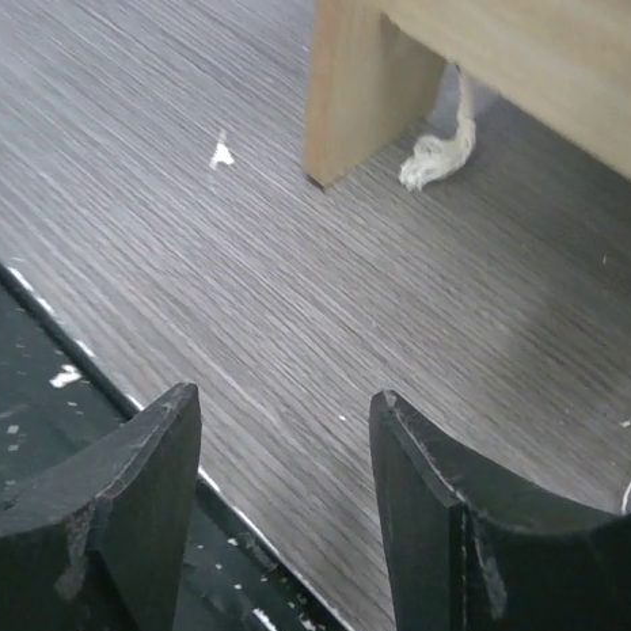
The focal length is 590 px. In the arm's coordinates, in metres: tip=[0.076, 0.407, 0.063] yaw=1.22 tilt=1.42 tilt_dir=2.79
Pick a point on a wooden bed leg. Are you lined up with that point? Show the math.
Wooden bed leg: at (376, 73)
Where the gripper would land, going straight down: (283, 467)
Offset right in the image ≈ 0.034 m
Offset up in the image ≈ 0.135 m
Image right, in the arm's axes = (cos(yaw), sin(yaw)) = (cos(1.22), sin(1.22)) = (0.344, 0.939)
Image up, in the arm's axes = (-sin(yaw), cos(yaw)) = (-0.939, 0.344)
Move = offset right × image right + offset up × image up = 0.034 × (0.344, 0.939) + 0.135 × (-0.939, 0.344) = (-0.115, 0.078) m
New position = tip + move = (0.076, 0.407) + (-0.115, 0.078) = (-0.039, 0.485) m
Length of the move = √((-0.115)² + 0.078²) = 0.139 m
Lined up (within 0.02 m)? 0.139 ≥ 0.02, so no
